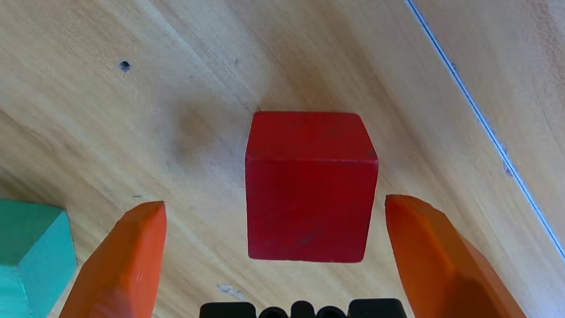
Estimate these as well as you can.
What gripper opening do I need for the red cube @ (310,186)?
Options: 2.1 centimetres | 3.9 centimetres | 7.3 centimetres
3.9 centimetres
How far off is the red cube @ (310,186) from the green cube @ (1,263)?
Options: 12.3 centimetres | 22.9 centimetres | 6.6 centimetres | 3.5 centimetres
12.3 centimetres
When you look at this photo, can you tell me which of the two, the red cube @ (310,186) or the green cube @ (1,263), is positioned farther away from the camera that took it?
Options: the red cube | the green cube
the green cube
